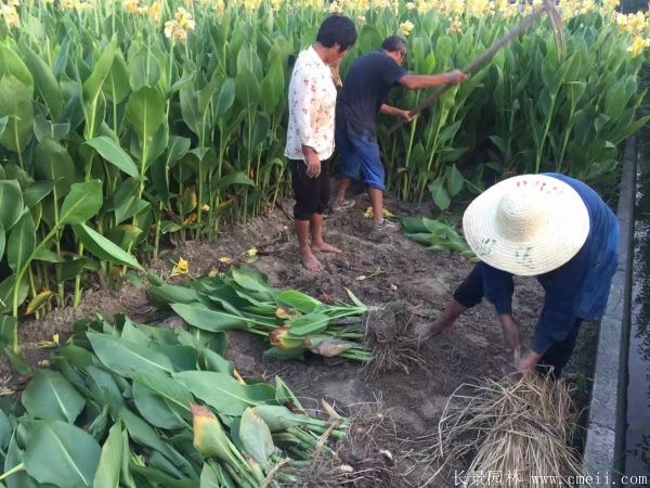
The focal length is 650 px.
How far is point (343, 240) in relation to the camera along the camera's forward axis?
4457mm

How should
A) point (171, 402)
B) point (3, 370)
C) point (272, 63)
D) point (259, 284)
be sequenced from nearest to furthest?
1. point (171, 402)
2. point (3, 370)
3. point (259, 284)
4. point (272, 63)

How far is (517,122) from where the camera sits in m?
5.10

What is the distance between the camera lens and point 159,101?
10.3 ft

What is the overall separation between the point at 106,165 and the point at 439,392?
1.93 meters

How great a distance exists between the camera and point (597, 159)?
481cm

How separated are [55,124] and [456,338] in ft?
6.92

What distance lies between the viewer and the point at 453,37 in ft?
17.5

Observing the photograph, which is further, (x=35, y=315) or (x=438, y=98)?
(x=438, y=98)

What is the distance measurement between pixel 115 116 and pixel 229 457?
74.2 inches

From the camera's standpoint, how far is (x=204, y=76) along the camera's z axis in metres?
3.98

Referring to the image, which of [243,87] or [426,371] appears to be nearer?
[426,371]

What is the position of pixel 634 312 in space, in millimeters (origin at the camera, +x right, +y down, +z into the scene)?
(1981, 441, 4145)

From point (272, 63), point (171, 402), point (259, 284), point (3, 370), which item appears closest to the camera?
point (171, 402)

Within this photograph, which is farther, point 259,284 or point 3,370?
point 259,284

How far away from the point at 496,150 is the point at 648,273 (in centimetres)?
154

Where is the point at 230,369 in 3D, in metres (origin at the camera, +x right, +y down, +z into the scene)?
(-0.38, 0.50, 2.61)

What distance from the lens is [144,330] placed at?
9.34ft

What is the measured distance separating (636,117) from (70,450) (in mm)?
7001

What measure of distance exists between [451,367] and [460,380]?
8 centimetres

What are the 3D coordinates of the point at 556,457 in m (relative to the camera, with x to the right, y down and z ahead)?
(0.85, 0.78, 2.37)

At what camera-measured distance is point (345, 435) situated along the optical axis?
2312 mm

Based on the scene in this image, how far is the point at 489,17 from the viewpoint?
7.27m
